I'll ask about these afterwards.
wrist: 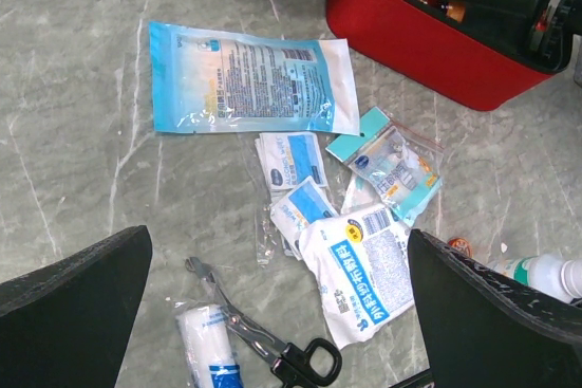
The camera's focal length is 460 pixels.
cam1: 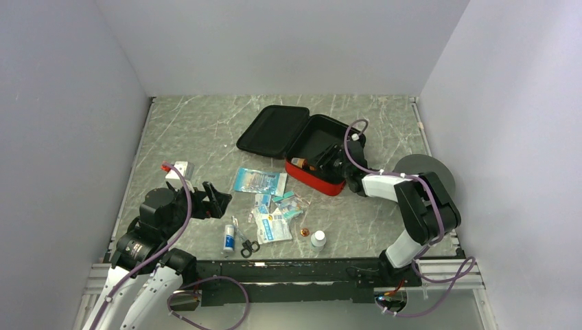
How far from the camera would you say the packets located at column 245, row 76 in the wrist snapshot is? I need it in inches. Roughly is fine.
roughly 15 inches
